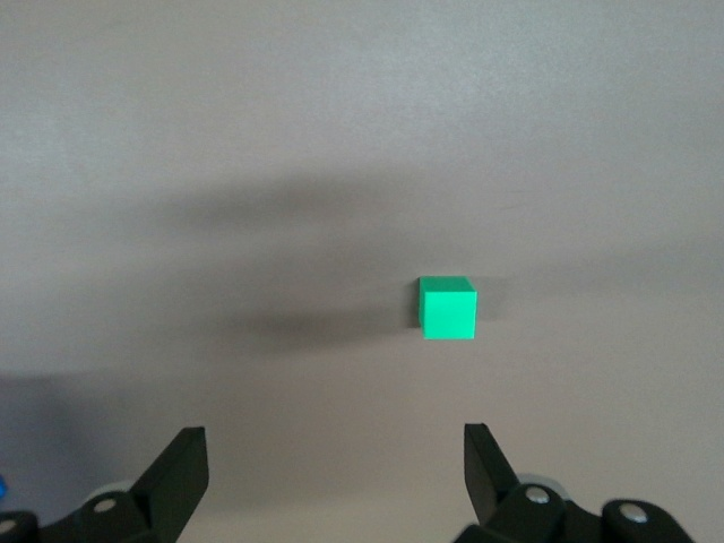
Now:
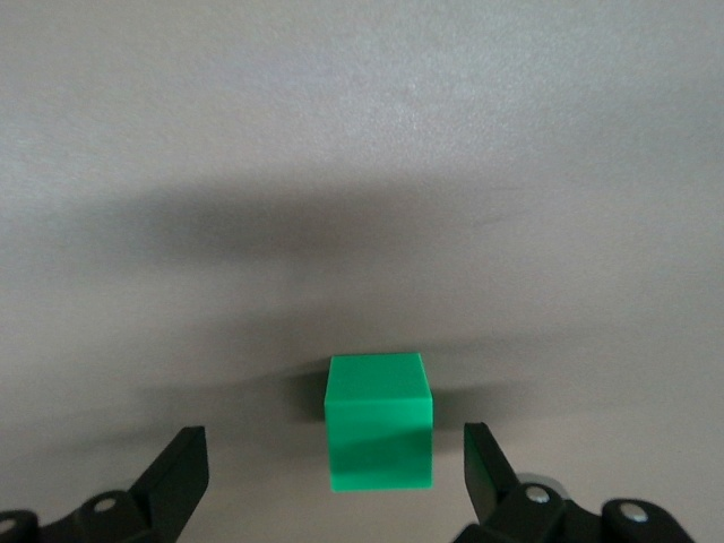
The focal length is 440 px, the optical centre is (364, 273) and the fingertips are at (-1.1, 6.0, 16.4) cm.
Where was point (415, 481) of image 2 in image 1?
[466, 334]
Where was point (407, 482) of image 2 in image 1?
[462, 334]
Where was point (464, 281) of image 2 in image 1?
[488, 237]
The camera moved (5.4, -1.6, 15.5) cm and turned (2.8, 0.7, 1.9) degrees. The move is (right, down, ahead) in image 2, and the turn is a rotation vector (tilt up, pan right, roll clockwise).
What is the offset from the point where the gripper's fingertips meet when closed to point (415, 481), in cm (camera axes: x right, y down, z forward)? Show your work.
In image 1: (466, 334)
Lens distortion: small
With the camera's turn undone = (466, 334) rotated by (-2.8, -0.7, -1.9) degrees = (463, 353)
Disparity in y = 353 − 481 = -128 px
Pixels from centre = 353 − 273 = 80 px
Depth = (focal length × move down − pixels from centre × move ahead) ÷ disparity = (440 × (-1.6) − 80 × 15.5) ÷ (-128) = (-704 − 1240) ÷ (-128) = -1944 ÷ (-128) = 15.2 cm
Right of the camera = (x − centre x) × depth ÷ focal length = (415 − 364) × 15.2 ÷ 440 = 1.8 cm
Down from the camera = (y − centre y) × depth ÷ focal length = (481 − 273) × 15.2 ÷ 440 = 7.2 cm
From the fingertips = (right, down, depth) − fingertips = (1.8, 7.2, 15.2) − (-1.1, 6.0, 16.4) = (2.9, 1.2, -1.2) cm
Would the fingertips close on that exact spot? maybe
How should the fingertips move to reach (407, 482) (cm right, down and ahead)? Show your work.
In image 1: (462, 334)
Lens distortion: small
With the camera's turn undone = (462, 334) rotated by (-2.8, -0.7, -1.9) degrees = (459, 353)
Disparity in y = 353 − 482 = -129 px
Pixels from centre = 353 − 273 = 80 px
Depth = (focal length × move down − pixels from centre × move ahead) ÷ disparity = (440 × (-1.6) − 80 × 15.5) ÷ (-129) = (-704 − 1240) ÷ (-129) = -1944 ÷ (-129) = 15.1 cm
Right of the camera = (x − centre x) × depth ÷ focal length = (407 − 364) × 15.1 ÷ 440 = 1.5 cm
Down from the camera = (y − centre y) × depth ÷ focal length = (482 − 273) × 15.1 ÷ 440 = 7.2 cm
From the fingertips = (right, down, depth) − fingertips = (1.5, 7.2, 15.1) − (-1.1, 6.0, 16.4) = (2.6, 1.2, -1.3) cm
Would the fingertips close on that exact spot? maybe
